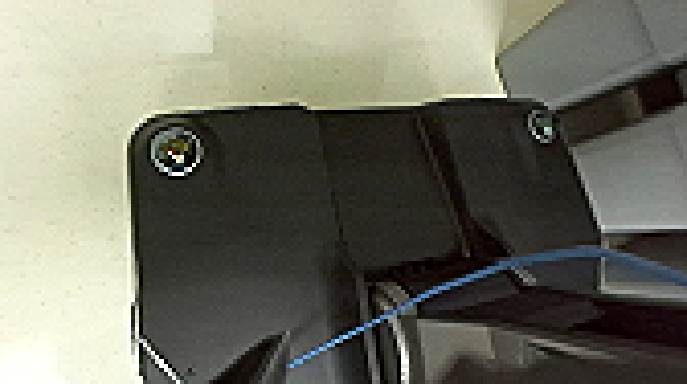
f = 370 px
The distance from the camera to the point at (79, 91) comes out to 66 cm.
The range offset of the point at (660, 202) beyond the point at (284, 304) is 27 cm.
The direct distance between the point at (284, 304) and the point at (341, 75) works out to 57 cm.
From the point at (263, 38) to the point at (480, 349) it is 72 cm.
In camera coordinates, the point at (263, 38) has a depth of 78 cm.
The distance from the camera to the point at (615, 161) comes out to 73 cm.
